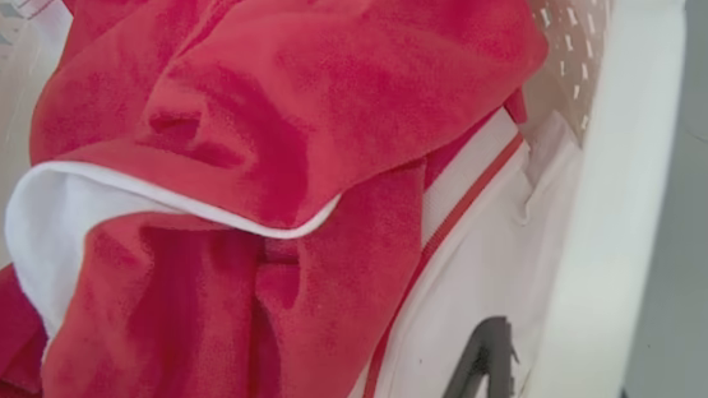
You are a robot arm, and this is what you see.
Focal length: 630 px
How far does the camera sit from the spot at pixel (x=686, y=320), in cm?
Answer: 21.4 centimetres.
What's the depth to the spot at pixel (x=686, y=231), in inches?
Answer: 8.6 inches.
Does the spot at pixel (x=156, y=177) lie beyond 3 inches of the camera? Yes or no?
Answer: Yes.
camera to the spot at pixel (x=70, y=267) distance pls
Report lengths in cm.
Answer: 16.7 centimetres.
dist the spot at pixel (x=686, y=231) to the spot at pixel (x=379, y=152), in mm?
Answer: 134 millimetres.
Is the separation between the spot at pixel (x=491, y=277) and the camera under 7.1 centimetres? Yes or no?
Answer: No.
